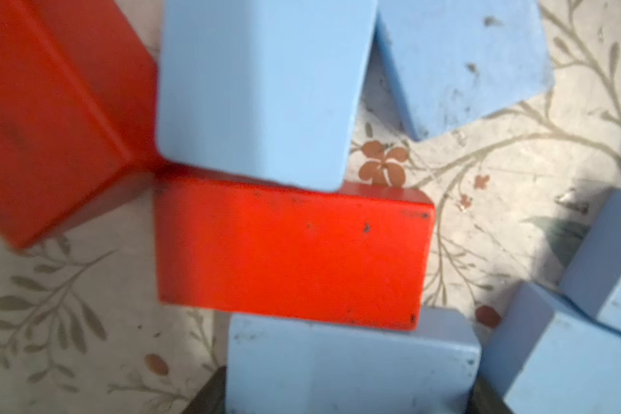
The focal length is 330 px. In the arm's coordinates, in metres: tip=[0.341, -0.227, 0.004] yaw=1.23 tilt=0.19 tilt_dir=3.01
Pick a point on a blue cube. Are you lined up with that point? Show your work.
Blue cube: pixel (314, 374)
Going straight down, the gripper lands at: (355, 378)
Offset right in the image: about -0.009 m
Offset up in the image: about 0.016 m
Image right, in the arm's axes = (cos(yaw), sin(yaw)) = (cos(1.23), sin(1.23)) = (0.334, 0.942)
Image up, in the arm's axes = (-sin(yaw), cos(yaw)) = (-0.942, 0.334)
Move = offset right * image right + offset up * image up = -0.009 * (0.334, 0.942) + 0.016 * (-0.942, 0.334) = (-0.018, -0.003) m
Target = tip + move = (0.341, -0.227) + (-0.018, -0.003) = (0.323, -0.230) m
Length of the move = sqrt((-0.018)^2 + (-0.003)^2) = 0.018 m
Lined up (within 0.02 m)? 0.018 < 0.02, so yes
